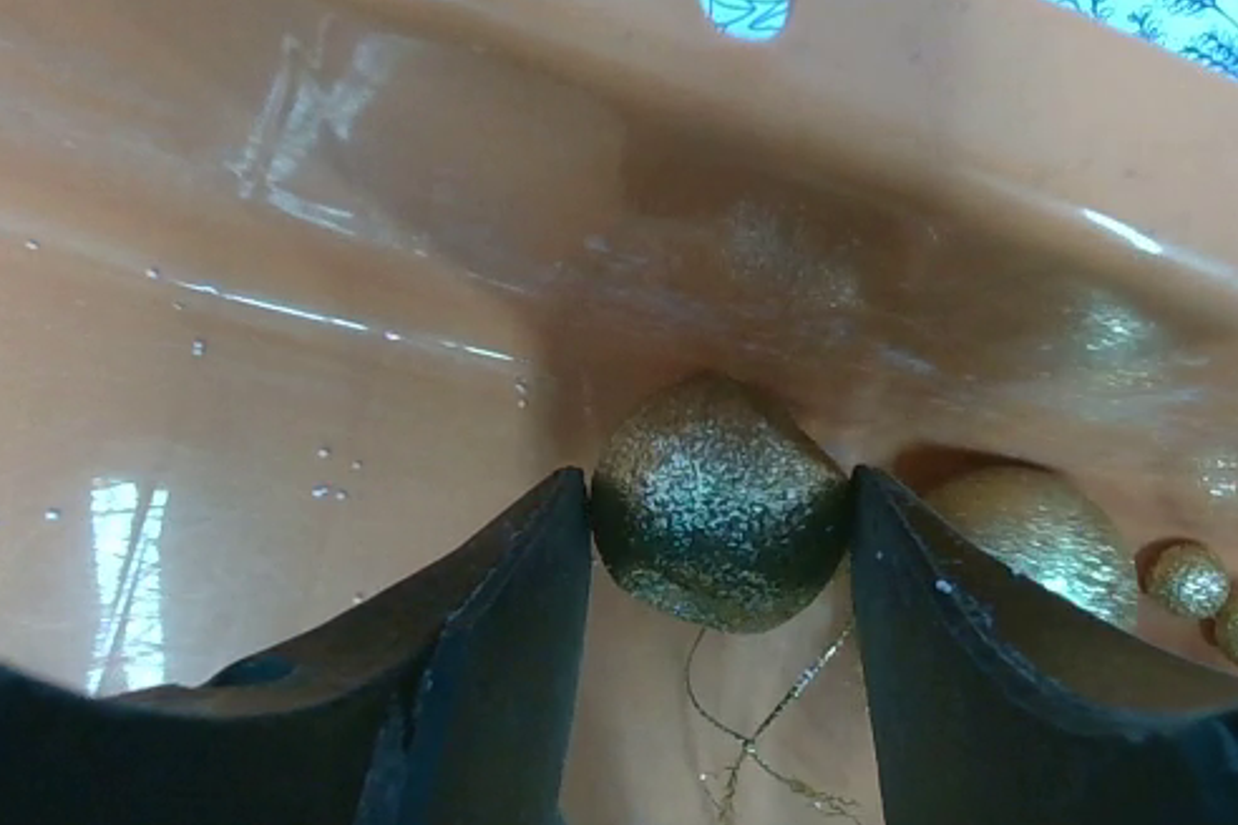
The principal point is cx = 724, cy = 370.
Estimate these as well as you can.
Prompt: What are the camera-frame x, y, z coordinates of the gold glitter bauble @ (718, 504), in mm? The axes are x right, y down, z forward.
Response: (-1, 18, 133)

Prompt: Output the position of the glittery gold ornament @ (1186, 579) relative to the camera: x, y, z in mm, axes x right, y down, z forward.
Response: (82, 37, 173)

